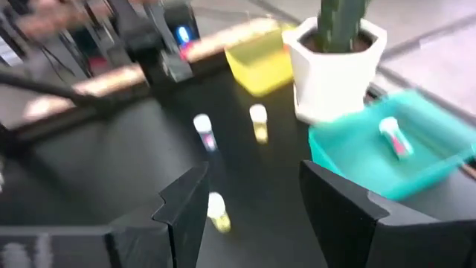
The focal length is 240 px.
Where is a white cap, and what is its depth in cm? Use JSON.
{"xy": [258, 115], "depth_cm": 39.2}
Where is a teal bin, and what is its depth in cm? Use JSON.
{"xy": [351, 149], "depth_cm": 38.5}
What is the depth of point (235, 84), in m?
0.55
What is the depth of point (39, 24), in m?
1.21
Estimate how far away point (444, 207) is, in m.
0.30
